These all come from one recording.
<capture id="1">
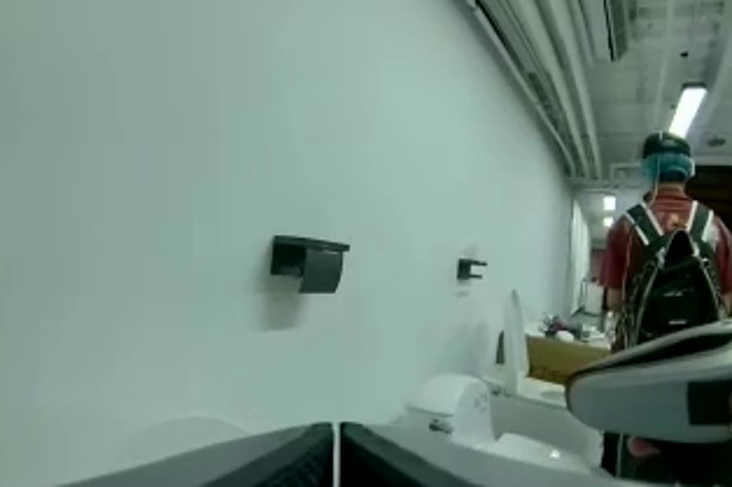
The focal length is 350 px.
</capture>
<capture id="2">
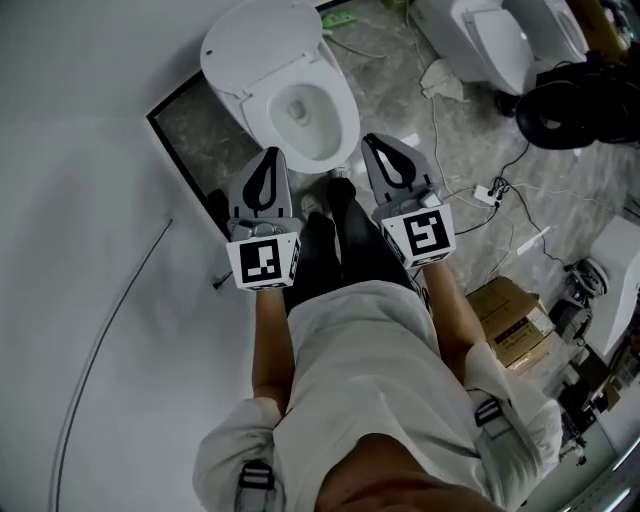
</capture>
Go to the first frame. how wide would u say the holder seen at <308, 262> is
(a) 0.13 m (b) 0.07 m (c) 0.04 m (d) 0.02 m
(a) 0.13 m
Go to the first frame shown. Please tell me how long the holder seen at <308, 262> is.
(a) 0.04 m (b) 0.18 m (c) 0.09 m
(b) 0.18 m
